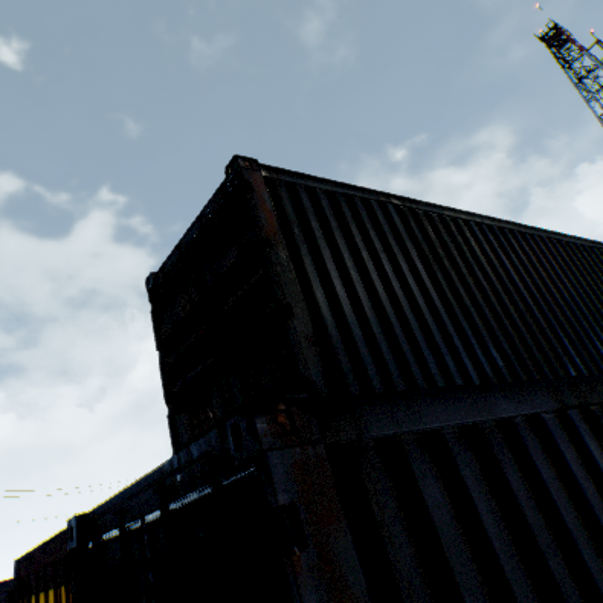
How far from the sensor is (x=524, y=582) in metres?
2.30

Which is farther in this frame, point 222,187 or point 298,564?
point 222,187

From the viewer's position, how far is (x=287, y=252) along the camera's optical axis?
4.66 meters

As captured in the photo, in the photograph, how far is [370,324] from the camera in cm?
495

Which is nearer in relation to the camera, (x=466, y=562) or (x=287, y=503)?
(x=287, y=503)

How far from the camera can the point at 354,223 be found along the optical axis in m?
5.72

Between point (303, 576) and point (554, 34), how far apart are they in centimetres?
5577

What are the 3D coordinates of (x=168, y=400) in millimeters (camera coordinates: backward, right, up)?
(-5953, -1649, -1203)

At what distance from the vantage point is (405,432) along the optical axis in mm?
2290

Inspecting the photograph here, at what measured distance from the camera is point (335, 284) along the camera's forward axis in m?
4.93

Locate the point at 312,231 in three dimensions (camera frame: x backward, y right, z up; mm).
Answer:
(-5157, 91, 753)

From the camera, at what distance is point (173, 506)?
2368mm

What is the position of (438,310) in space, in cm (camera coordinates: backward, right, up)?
(-580, 149, -7)

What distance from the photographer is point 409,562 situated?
198cm

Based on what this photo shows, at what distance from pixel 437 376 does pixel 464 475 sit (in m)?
2.82

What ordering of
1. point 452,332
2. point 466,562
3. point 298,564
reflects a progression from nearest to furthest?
point 298,564, point 466,562, point 452,332

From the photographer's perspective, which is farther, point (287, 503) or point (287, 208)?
point (287, 208)

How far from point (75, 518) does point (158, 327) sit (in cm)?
324

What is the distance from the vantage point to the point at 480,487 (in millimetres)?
2428

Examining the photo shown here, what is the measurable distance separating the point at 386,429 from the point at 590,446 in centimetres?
161

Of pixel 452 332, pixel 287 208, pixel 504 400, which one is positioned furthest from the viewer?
pixel 452 332

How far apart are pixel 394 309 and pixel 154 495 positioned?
3.41 m

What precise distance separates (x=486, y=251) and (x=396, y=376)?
3387 mm
